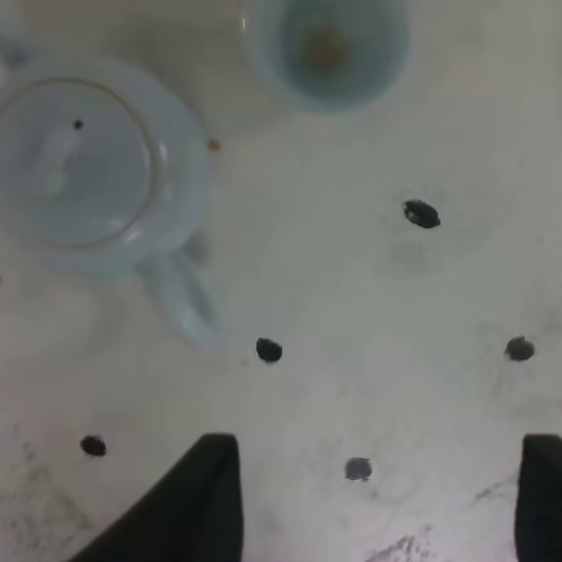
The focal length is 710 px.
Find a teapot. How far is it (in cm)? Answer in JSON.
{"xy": [100, 172], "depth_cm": 19.6}
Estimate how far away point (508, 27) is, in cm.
28.2
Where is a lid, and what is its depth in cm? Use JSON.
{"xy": [69, 151], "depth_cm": 19.3}
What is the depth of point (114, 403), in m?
0.281
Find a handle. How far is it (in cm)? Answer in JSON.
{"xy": [173, 286], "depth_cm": 27.9}
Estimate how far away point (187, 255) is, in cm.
27.8
